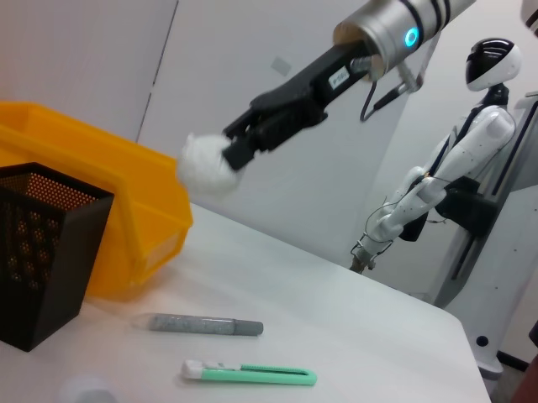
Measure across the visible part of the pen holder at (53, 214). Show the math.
True size ~ 12.4 cm
Edge pixels: (56, 171), (56, 329)
Size in the image = 329 - 171 = 158 px
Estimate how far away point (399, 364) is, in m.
0.561
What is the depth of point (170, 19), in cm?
84.8
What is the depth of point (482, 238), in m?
1.976
